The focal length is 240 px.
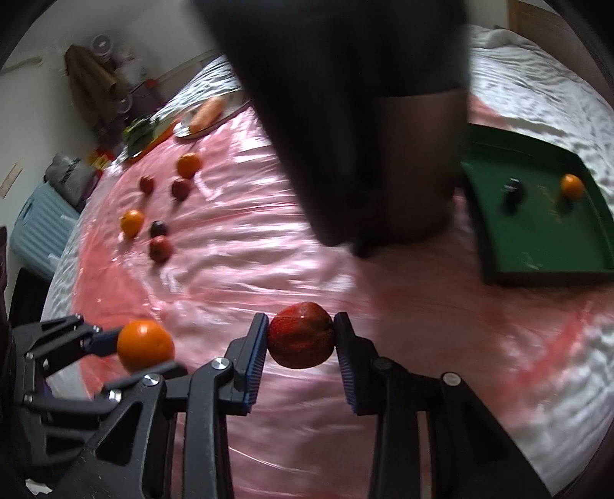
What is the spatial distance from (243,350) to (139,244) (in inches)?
11.77

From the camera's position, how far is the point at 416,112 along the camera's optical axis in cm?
9.8

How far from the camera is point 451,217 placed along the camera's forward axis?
0.202 metres

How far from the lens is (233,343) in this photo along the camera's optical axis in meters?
0.091

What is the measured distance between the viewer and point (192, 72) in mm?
1434

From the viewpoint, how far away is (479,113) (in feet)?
0.799

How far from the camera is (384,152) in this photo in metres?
0.126

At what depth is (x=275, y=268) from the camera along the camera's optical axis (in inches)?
8.13

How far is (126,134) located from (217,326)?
1.978 ft

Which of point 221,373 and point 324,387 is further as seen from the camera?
point 324,387

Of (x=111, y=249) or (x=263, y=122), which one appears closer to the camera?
(x=263, y=122)

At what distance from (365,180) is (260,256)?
0.117 m

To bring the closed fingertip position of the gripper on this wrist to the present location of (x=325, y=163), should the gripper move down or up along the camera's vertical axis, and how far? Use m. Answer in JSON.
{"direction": "up", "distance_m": 0.073}

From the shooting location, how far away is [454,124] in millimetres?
105

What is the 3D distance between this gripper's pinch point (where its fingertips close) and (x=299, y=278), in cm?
7.0

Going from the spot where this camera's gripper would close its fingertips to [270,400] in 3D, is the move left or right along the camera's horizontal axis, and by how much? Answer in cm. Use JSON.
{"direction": "left", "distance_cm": 2.2}

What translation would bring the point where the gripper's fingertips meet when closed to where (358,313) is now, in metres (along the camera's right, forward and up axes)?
(0.042, 0.040, -0.005)

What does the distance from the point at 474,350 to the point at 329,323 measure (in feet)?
0.380

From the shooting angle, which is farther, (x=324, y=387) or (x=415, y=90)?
(x=324, y=387)

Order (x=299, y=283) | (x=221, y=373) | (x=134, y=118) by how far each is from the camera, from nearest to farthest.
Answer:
1. (x=221, y=373)
2. (x=299, y=283)
3. (x=134, y=118)

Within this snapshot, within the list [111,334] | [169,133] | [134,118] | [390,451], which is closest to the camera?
[390,451]

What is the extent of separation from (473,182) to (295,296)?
0.200m

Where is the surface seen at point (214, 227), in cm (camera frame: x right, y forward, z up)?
(-9.6, 25.1, 3.4)

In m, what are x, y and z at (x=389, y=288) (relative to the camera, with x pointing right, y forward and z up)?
(0.070, 0.178, -0.025)

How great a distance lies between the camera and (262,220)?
0.241m

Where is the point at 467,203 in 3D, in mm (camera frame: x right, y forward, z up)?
(176, 200, 57)

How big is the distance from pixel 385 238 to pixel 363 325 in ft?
0.277
